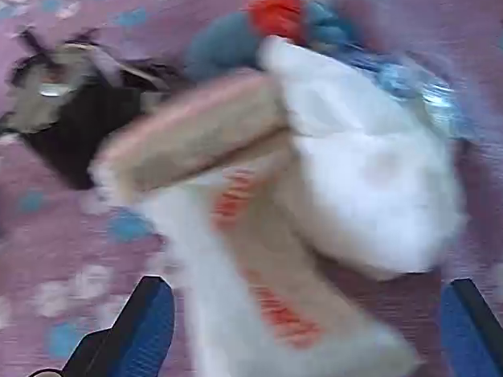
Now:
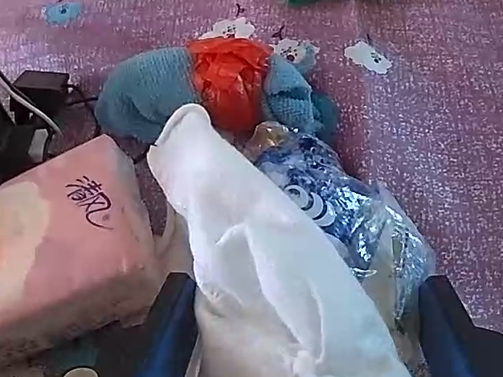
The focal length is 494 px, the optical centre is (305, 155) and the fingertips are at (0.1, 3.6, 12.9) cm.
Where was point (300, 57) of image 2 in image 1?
out of view
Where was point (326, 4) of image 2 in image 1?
out of view
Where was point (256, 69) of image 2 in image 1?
[297, 12]
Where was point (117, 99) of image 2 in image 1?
[201, 59]
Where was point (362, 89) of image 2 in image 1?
[372, 10]
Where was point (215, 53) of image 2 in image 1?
[266, 7]
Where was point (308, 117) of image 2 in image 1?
[339, 36]
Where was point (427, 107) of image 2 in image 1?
[420, 12]
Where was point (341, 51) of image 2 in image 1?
out of view
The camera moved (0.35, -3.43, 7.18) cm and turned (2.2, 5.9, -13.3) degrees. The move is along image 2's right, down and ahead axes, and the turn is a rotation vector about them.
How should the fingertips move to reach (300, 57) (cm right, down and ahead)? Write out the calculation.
Same point in image 1: out of view, so can't triangulate
Depth ~ 19.3 cm
Right of the camera = (x - centre x) * depth / focal length = (300 - 305) * 19.3 / 494 = -0.2 cm
Down from the camera = (y - centre y) * depth / focal length = (57 - 155) * 19.3 / 494 = -3.8 cm
Offset = (right, down, depth) - fingertips = (-0.2, -3.8, 19.3) - (0.1, 3.6, 12.9) = (-0.3, -7.4, 6.4) cm
Between the fingers? no
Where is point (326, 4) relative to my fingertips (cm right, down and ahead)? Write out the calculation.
Same point in image 1: out of view, so can't triangulate
Depth ~ 22.2 cm
Right of the camera ~ 1.0 cm
Down from the camera ~ -7.0 cm
Offset = (right, down, depth) - fingertips = (1.0, -7.0, 22.2) - (0.1, 3.6, 12.9) = (0.9, -10.6, 9.3) cm
Between the fingers? no
